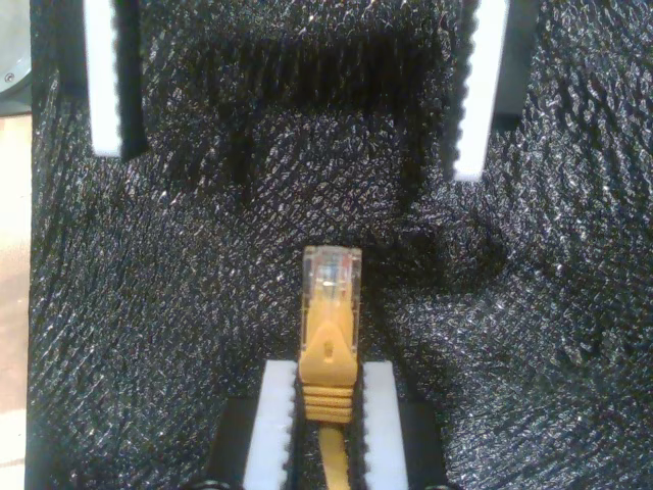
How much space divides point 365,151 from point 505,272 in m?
0.12

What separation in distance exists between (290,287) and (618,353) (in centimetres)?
20.4

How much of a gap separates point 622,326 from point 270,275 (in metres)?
0.22

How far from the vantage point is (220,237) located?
16.14 inches

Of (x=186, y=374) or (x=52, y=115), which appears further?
(x=52, y=115)

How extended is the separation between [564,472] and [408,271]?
14.8 centimetres

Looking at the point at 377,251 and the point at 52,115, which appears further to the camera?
the point at 52,115

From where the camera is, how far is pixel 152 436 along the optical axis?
1.298ft

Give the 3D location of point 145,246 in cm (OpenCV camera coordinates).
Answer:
(-12.6, 0.3, 41.6)

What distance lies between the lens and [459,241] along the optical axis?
0.40 meters

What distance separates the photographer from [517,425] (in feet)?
1.22

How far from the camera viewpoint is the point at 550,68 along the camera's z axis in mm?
402

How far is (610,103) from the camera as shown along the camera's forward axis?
39.6cm

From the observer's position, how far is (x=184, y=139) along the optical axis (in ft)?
1.38

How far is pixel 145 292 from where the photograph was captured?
0.41 metres

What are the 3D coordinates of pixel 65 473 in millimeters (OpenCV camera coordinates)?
(-173, 149, 403)

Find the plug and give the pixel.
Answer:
(332, 270)
